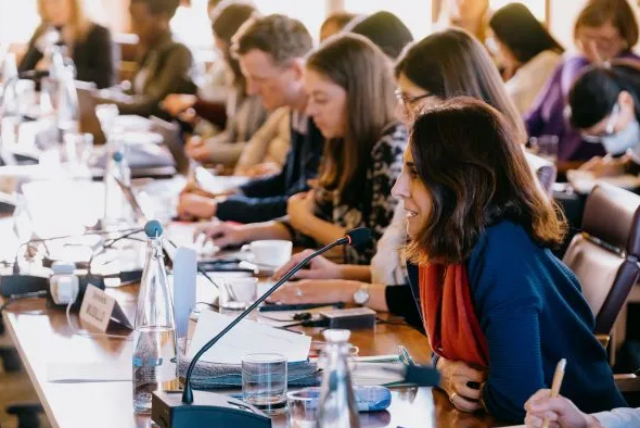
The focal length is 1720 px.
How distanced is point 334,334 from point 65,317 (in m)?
1.83

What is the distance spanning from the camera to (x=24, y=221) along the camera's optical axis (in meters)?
4.29

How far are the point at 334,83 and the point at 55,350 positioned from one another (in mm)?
1673

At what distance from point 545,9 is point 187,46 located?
2398 mm

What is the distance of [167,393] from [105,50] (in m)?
8.75

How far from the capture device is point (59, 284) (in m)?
3.38

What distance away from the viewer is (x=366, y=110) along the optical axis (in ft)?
14.5

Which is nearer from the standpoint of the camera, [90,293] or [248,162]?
[90,293]

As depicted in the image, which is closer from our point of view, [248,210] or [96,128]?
[248,210]

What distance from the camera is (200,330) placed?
2651mm

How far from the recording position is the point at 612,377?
9.07 feet

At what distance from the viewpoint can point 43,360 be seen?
9.35 feet

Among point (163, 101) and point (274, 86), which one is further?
point (163, 101)

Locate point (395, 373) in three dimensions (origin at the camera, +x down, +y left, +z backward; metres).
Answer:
(0.23, -0.11, -2.50)

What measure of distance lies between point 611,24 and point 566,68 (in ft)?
2.40

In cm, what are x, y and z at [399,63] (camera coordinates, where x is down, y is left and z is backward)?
(-34, -18, -386)

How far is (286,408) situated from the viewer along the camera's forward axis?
239 centimetres

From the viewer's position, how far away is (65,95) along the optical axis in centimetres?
692

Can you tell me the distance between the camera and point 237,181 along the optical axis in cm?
616

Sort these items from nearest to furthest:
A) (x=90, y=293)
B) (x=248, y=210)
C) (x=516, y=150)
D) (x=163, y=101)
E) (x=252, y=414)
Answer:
(x=252, y=414) → (x=516, y=150) → (x=90, y=293) → (x=248, y=210) → (x=163, y=101)

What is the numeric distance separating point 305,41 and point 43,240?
206cm

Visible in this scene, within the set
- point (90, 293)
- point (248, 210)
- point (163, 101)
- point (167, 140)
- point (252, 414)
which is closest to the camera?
point (252, 414)

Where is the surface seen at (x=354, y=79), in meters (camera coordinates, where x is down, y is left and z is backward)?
(-0.34, -0.09, -4.44)
